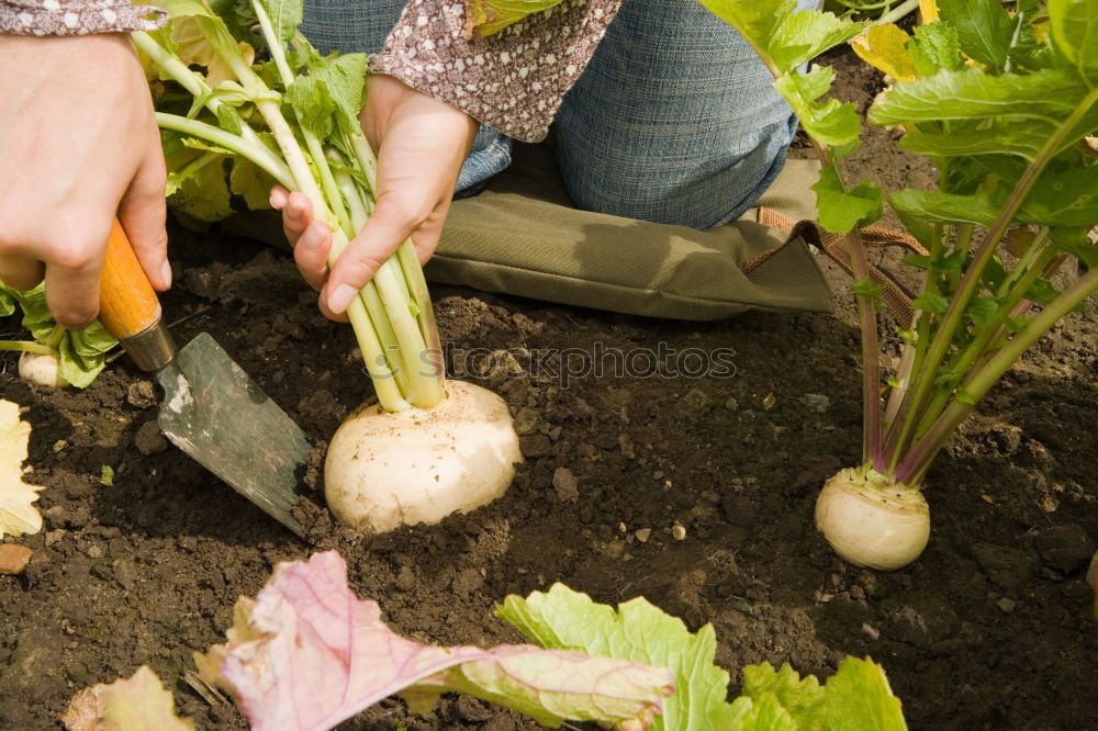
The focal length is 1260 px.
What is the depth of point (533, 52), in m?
0.745
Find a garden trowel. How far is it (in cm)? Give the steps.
Pixel: (204, 394)
Endpoints: (103, 260), (303, 532)
Size in the image = sqrt((303 - 103)**2 + (532 - 260)**2) = 338 px
Actual size ~ 20.0 cm
Distance from the camera = focal length * actual size / size in the image = 1260 * 20.0 / 338 = 74.6 cm
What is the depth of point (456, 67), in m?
0.728
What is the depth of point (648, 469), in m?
0.768
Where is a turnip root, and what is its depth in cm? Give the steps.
Pixel: (421, 460)
Endpoints: (324, 491), (513, 431)
Size in the image = sqrt((513 - 324)**2 + (491 - 431)**2) = 198 px
Actual size ~ 11.7 cm
Distance from the camera = focal length * actual size / size in the image = 1260 * 11.7 / 198 = 74.5 cm
